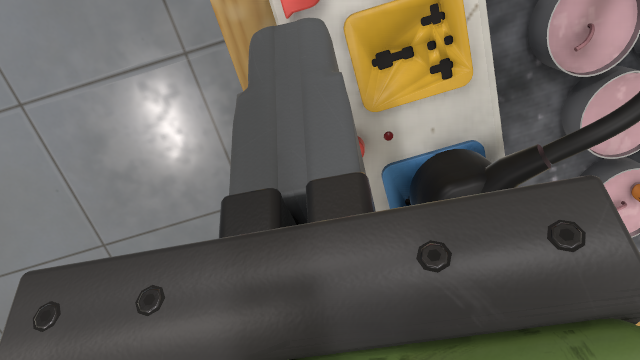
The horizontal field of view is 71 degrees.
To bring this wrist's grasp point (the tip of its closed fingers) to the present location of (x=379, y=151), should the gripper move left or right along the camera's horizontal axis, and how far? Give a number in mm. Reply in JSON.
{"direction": "right", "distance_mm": 28}

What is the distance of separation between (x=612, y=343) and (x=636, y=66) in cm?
19.1

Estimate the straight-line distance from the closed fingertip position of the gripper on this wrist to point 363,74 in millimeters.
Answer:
37

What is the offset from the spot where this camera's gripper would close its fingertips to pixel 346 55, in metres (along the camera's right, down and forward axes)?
(0.014, -0.014, 0.029)

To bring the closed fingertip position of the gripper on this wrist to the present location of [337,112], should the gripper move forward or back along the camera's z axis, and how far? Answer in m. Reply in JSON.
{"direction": "back", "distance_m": 0.037}

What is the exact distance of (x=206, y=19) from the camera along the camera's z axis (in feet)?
2.863

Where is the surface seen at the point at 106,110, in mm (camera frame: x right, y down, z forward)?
(-443, -144, 929)

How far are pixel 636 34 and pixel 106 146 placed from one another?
0.977 meters

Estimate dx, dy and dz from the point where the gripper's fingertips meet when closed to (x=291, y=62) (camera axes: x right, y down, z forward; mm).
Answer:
(-2, 2, -25)

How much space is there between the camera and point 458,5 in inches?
5.91

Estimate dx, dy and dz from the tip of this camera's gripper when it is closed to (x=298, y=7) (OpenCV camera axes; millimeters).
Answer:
(-2, -27, 18)

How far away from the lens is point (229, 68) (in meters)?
0.914

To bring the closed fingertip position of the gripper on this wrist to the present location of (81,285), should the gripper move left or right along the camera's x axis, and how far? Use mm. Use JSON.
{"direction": "left", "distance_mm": 34}

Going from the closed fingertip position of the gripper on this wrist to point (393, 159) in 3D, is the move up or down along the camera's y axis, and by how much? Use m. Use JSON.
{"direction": "down", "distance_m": 0.021}

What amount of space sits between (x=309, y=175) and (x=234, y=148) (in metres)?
0.019

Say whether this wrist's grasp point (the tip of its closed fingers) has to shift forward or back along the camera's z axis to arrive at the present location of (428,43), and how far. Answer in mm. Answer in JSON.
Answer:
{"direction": "forward", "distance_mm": 29}

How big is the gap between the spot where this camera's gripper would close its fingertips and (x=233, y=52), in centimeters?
6.6

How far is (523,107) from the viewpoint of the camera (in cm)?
20.0

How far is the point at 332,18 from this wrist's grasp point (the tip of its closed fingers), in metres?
0.036

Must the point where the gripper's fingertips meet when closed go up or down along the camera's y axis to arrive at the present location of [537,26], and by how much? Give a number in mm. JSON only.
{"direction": "up", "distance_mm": 32}
